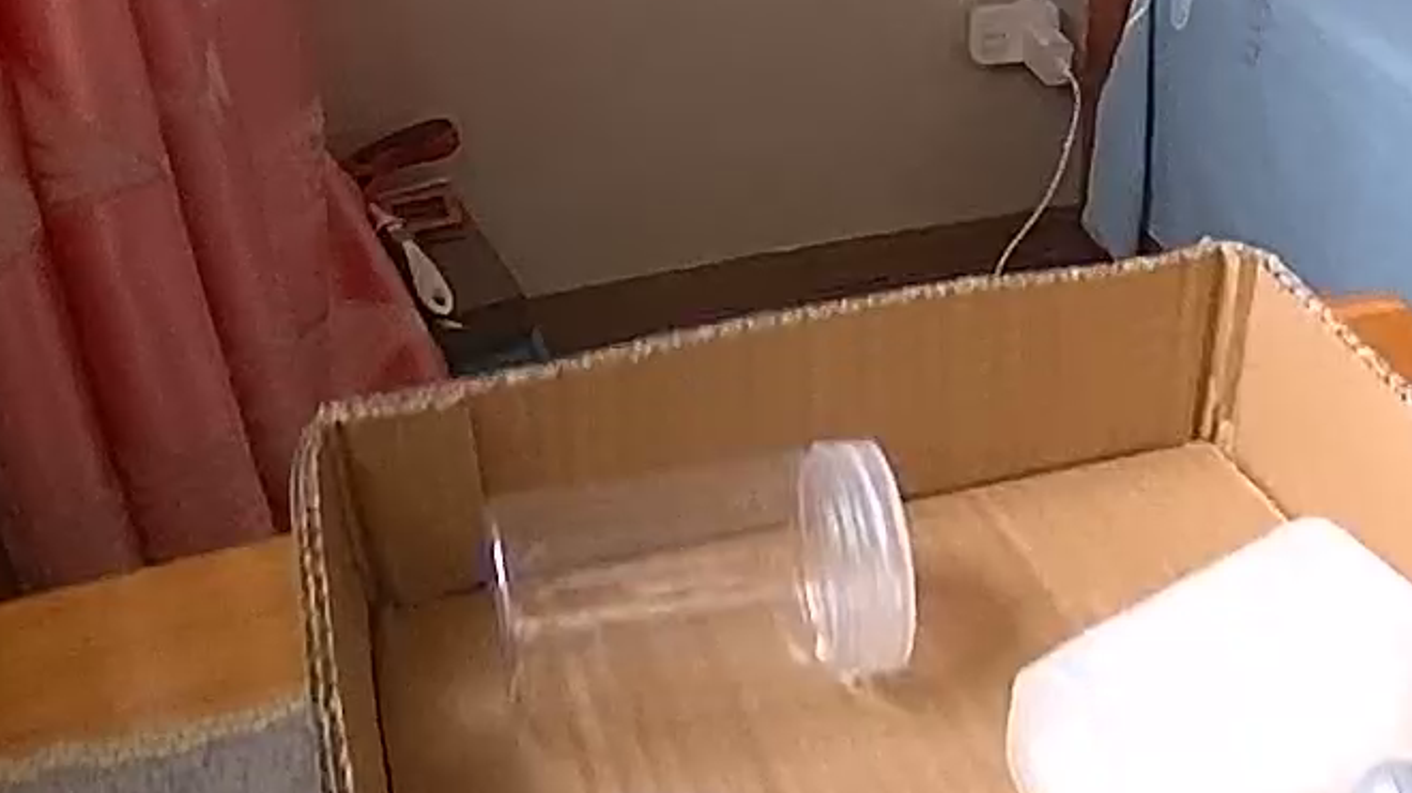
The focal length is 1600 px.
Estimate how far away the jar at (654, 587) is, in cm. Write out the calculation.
Actual size ~ 8.6 cm
Endpoints: (496, 608), (912, 553)
Size in pixels = sqrt((912 - 496)**2 + (608 - 553)**2) = 420 px
Depth = focal length * actual size / size in pixels = 1600 * 8.6 / 420 = 32.8 cm
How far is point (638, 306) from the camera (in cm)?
138.6
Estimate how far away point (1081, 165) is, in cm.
134.2
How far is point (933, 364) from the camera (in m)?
0.372
